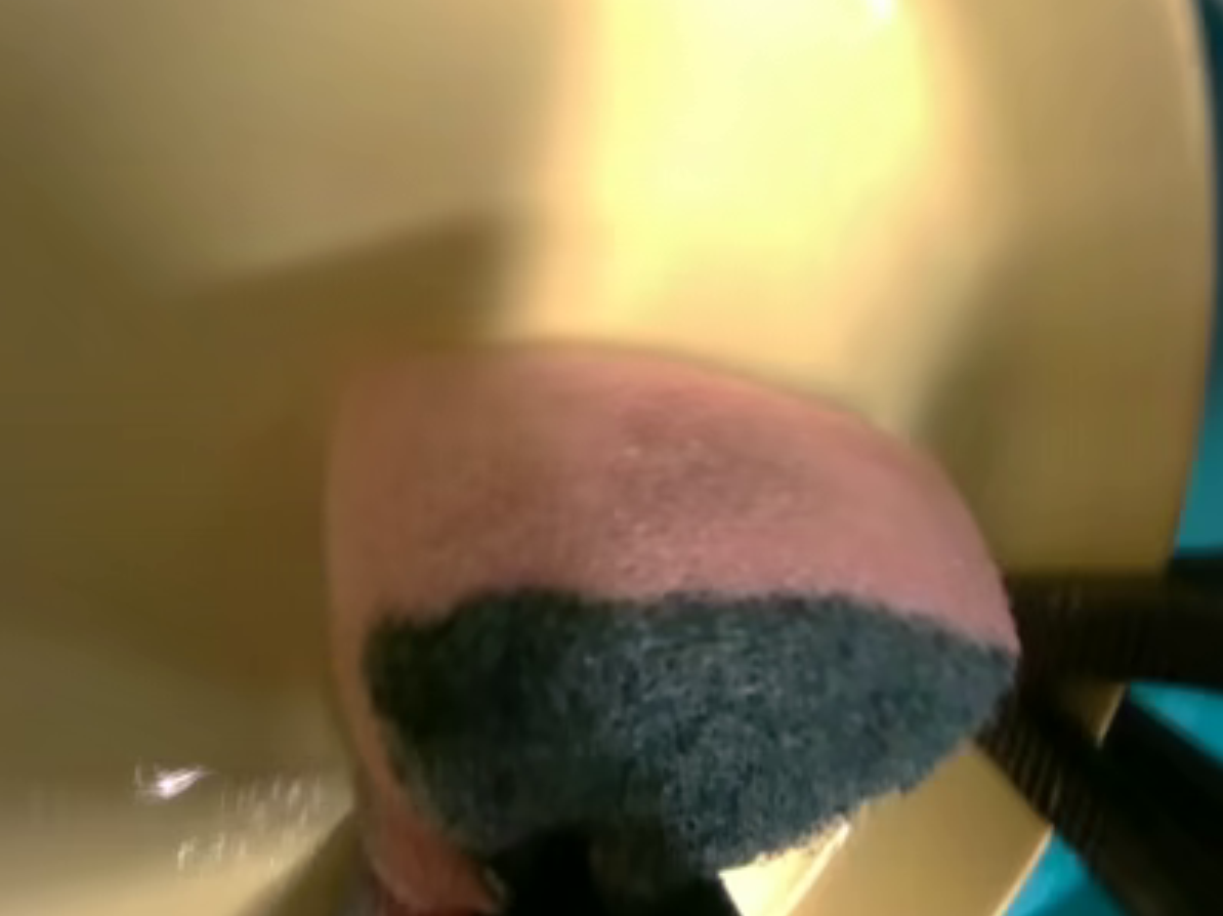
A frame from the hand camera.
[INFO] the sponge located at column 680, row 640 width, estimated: 5.7 centimeters
